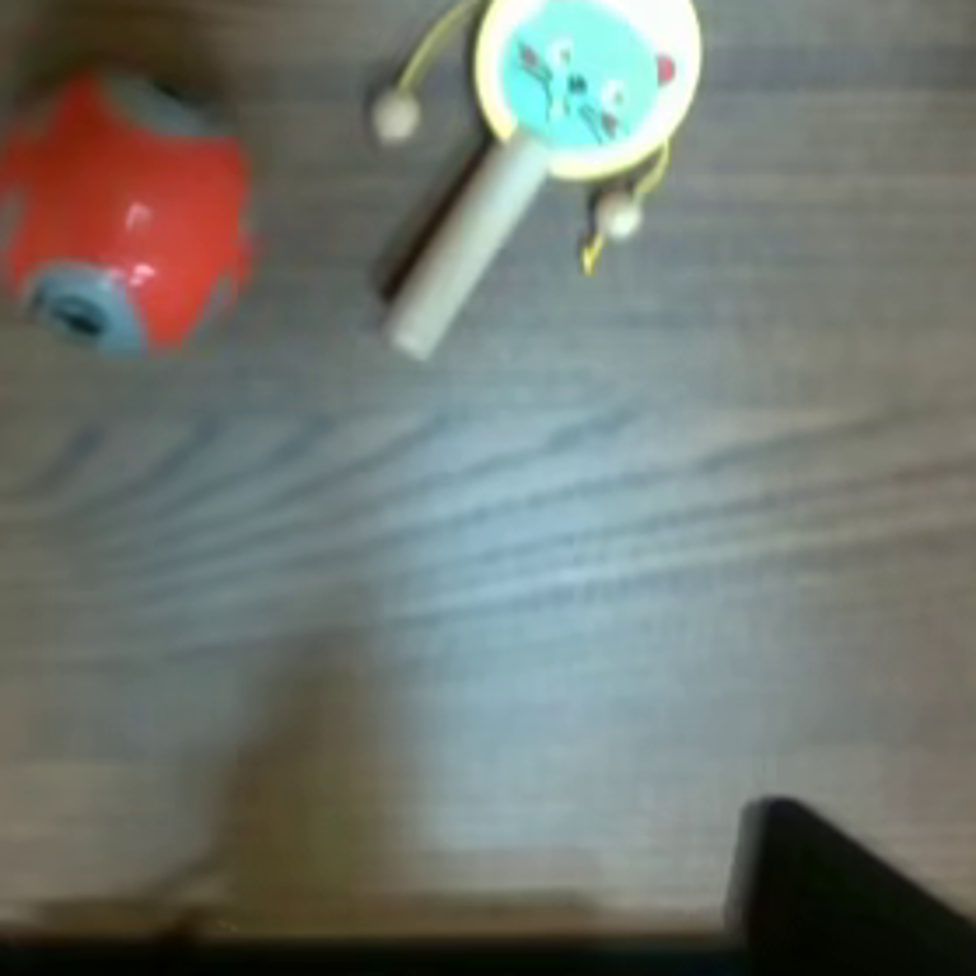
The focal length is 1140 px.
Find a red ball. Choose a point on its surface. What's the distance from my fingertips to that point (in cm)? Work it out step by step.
Where the fingertips would meet: at (345, 836), depth ~ 9.5 cm
Red ball: at (113, 204), depth ~ 22.1 cm
Forward = object depth - fingertip depth = 22.1 - 9.5 = 12.6 cm
Right of the fingertips ~ -4.6 cm
Down from the fingertips ~ -7.8 cm
Distance = sqrt(forward**2 + right**2 + down**2) = sqrt(12.6**2 + (-4.6)**2 + (-7.8)**2) = 15.5 cm
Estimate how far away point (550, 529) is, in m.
0.32
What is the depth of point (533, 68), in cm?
25.0
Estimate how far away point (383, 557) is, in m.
0.32
